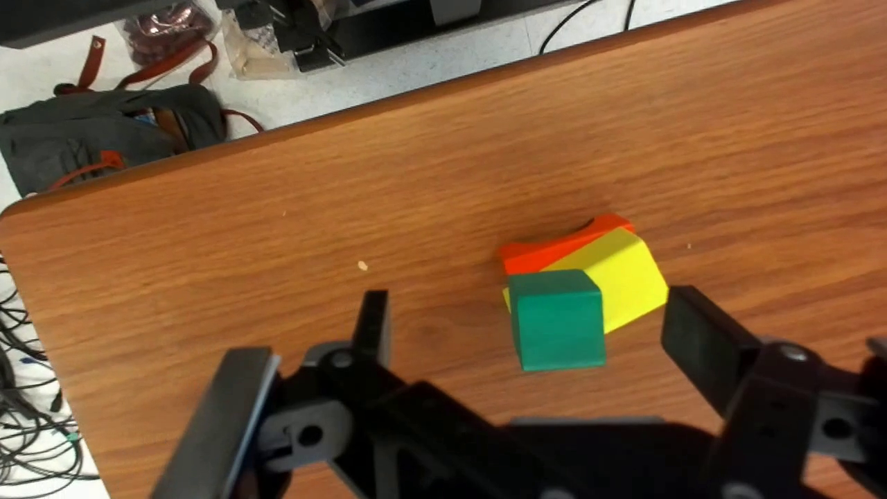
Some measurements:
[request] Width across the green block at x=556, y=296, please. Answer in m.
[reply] 0.029 m
